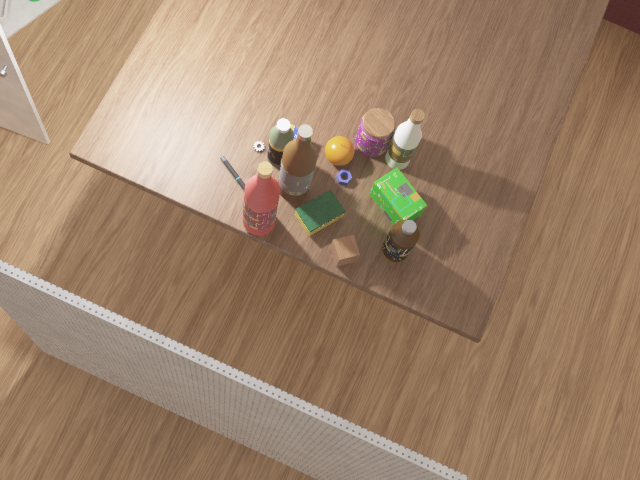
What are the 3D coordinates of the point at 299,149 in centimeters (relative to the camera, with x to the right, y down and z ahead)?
(-4.3, -19.1, 181.4)

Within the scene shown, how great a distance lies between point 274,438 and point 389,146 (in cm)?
76.2

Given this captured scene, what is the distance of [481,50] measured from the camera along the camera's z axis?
7.314 ft

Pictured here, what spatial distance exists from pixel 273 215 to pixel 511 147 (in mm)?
652

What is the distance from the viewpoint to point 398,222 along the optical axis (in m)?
1.92

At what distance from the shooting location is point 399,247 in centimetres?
192.0

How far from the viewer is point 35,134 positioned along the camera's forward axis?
271.7 cm

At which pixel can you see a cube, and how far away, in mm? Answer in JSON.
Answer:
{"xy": [345, 250], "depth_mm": 1955}

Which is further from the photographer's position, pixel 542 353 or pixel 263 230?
pixel 542 353

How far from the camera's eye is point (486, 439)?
2.61 metres

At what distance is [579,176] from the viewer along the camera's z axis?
293.9 centimetres

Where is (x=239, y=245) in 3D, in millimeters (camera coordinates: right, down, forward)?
(-255, 17, 2724)

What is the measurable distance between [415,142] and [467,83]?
333 millimetres

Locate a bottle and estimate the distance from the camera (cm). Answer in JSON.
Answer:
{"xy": [279, 141], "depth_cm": 193.7}

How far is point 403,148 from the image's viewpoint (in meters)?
1.98

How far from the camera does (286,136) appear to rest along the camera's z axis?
192.8 cm

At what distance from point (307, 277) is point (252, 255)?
0.19m

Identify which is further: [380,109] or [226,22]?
[226,22]
